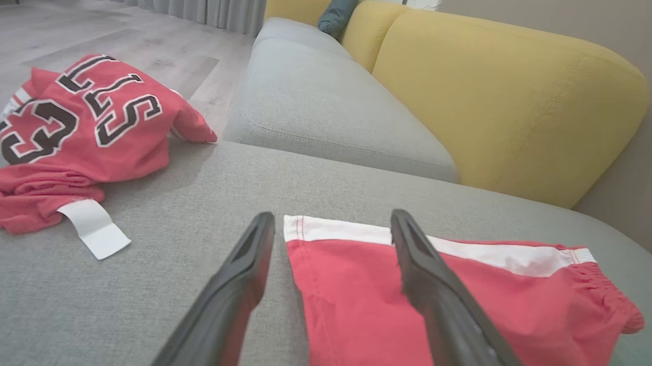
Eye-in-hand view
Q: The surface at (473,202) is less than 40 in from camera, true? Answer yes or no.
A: yes
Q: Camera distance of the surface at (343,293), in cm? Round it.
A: 22 cm
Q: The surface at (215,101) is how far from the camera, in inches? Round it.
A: 60 in
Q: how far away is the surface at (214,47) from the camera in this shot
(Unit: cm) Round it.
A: 253 cm
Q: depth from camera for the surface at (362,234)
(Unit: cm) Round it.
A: 27 cm
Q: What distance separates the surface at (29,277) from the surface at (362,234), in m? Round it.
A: 0.24 m
